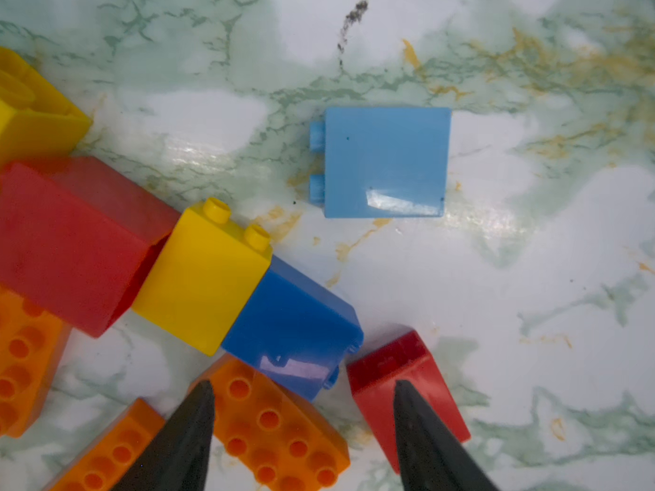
> Forward distance along the gripper's axis, fingertips to the narrow orange lego brick at pixel <270, 429>?
0.009 m from the fingertips.
> How far should I advance the hand so its fingertips are level with the blue brick at pixel <293, 334>?
0.018 m or so.
> how much up/down does the arm need to go, in the end effector's frame, to face the blue brick at pixel <293, 334> straight on
Nudge it 0.006 m up.
> Give me the in-plane correction for aiming the gripper at the narrow orange lego brick at pixel <270, 429>.
Go 0.010 m to the left and 0.029 m down.
